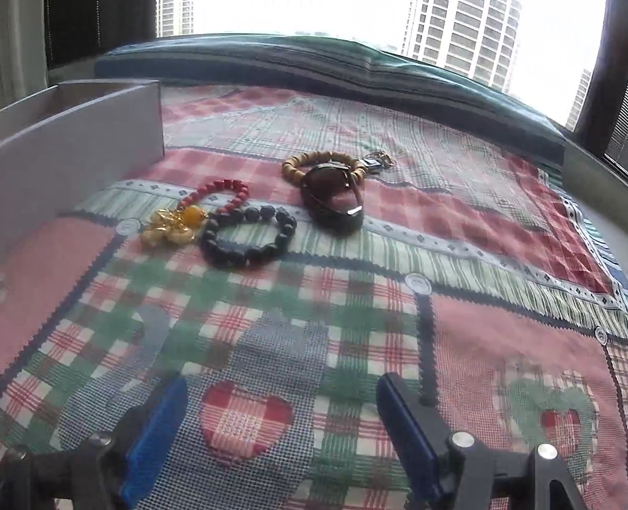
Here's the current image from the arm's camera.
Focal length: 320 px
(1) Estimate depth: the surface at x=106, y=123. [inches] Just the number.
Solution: 10.0
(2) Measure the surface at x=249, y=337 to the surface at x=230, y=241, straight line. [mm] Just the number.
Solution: 95
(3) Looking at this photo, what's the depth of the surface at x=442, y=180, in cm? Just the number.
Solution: 40.2
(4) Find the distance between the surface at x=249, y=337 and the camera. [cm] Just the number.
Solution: 18.0
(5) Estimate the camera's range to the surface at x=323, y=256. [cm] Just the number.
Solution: 24.3
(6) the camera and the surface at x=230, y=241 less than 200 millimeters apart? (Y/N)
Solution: N.
